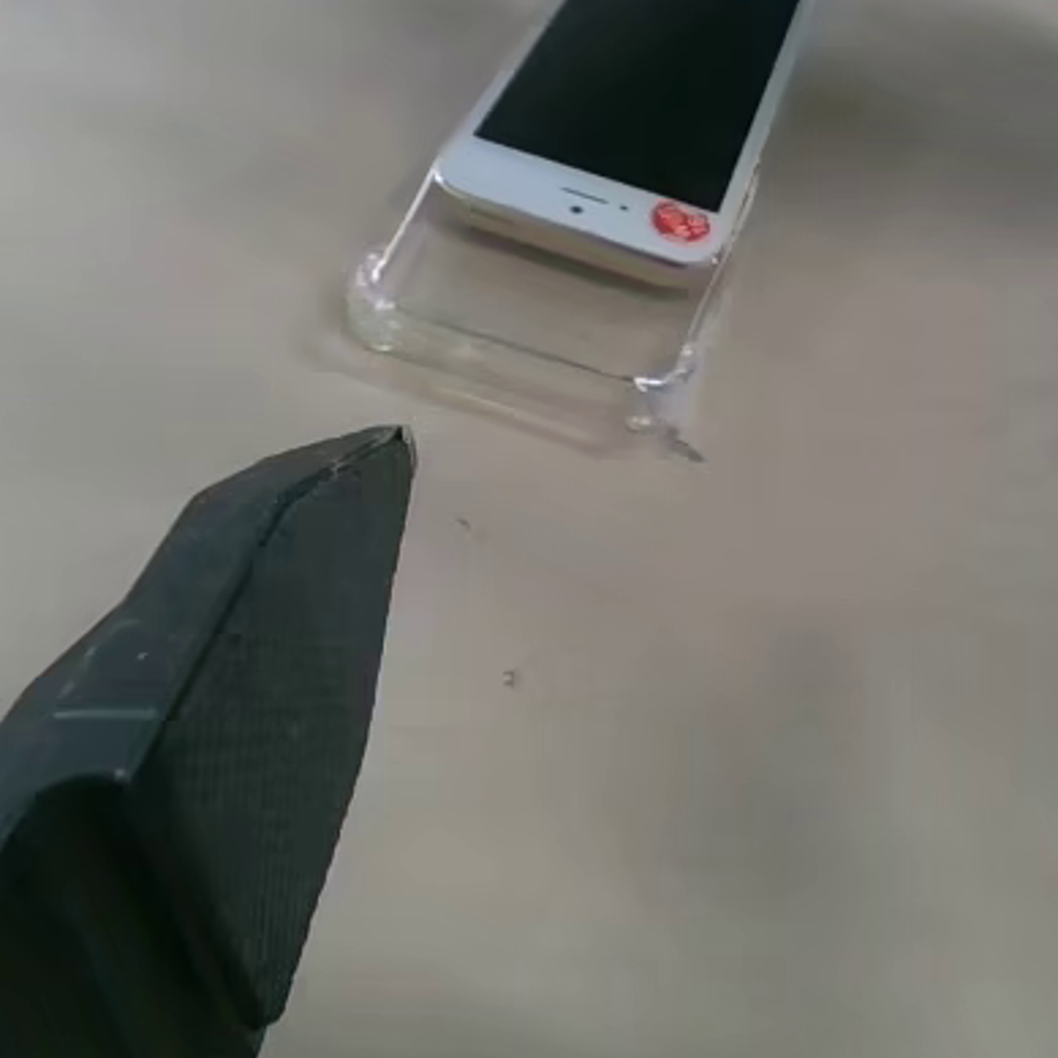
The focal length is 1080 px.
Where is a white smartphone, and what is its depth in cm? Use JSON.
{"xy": [613, 145], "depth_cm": 20.1}
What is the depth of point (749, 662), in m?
0.137
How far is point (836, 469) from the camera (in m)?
0.167
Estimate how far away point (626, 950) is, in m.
0.108
